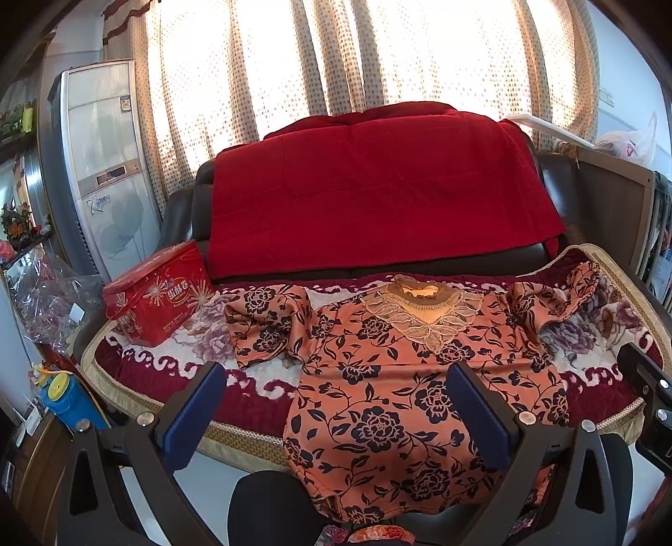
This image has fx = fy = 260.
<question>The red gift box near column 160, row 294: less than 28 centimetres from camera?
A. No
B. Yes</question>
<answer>A</answer>
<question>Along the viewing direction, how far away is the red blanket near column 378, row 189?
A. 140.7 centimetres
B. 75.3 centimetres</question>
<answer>B</answer>
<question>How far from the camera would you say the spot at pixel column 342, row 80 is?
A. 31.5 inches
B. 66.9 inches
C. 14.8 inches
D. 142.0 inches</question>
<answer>A</answer>
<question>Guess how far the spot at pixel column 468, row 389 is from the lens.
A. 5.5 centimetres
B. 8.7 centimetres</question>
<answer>B</answer>
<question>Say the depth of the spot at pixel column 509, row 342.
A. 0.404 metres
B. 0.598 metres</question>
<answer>A</answer>
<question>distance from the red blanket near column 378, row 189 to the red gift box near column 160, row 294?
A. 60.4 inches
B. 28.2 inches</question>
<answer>B</answer>
